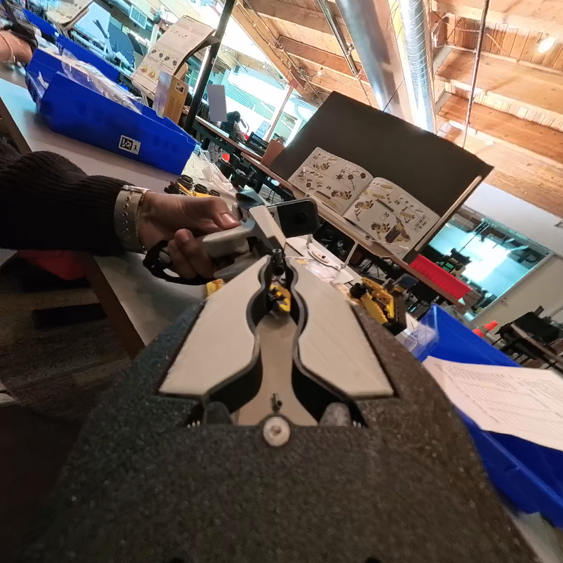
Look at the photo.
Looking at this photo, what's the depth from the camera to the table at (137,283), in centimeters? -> Around 25.7 centimeters
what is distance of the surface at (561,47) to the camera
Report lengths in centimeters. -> Around 264.7 centimeters
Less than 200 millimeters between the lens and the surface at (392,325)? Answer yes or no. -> No
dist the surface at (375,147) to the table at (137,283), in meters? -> Around 0.621 meters
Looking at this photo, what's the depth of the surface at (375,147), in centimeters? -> Around 59.5 centimeters
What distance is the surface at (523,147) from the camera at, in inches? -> Around 158.2 inches
